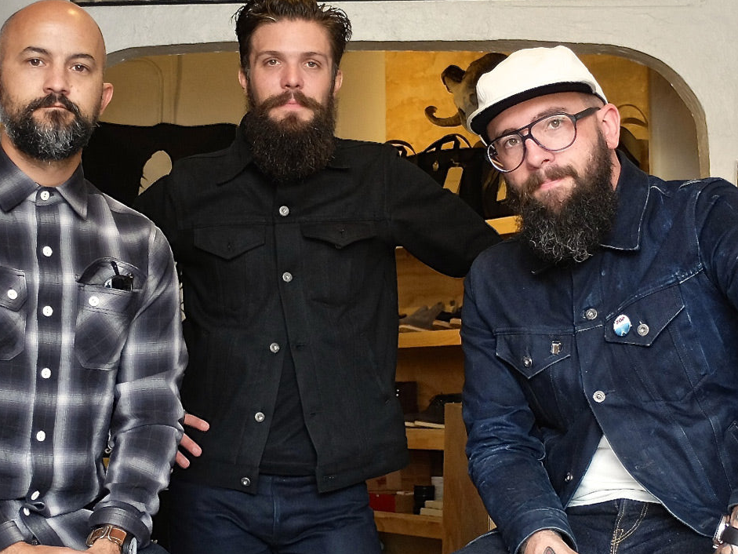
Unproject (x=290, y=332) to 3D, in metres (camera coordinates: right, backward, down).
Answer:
(-0.17, -2.46, 0.12)

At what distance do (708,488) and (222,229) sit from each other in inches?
46.2

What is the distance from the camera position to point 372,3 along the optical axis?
12.1 ft

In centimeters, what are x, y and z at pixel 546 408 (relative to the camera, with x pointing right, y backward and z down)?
(34, -222, 25)

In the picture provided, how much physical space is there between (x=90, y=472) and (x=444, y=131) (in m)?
4.07

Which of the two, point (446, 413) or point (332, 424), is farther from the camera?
point (446, 413)

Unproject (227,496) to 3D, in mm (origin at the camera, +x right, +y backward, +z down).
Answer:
(-296, -2380, 456)

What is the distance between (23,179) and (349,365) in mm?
780

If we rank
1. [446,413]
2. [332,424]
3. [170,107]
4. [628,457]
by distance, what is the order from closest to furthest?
1. [628,457]
2. [332,424]
3. [446,413]
4. [170,107]

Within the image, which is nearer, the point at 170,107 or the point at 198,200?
the point at 198,200

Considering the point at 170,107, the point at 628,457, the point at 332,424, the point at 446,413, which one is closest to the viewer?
the point at 628,457

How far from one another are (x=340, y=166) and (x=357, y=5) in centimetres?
122

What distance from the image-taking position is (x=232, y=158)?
2656 mm

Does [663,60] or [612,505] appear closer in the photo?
[612,505]

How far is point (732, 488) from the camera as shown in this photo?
77.3 inches

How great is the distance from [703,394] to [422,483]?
10.7 ft

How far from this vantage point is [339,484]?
7.77 ft

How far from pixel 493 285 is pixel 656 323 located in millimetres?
351

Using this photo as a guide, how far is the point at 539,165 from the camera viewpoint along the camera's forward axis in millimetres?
2263

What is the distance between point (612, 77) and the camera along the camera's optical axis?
5219 mm

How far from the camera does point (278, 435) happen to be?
2407mm

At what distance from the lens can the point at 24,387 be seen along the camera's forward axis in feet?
6.79

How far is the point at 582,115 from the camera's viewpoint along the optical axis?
2.27m
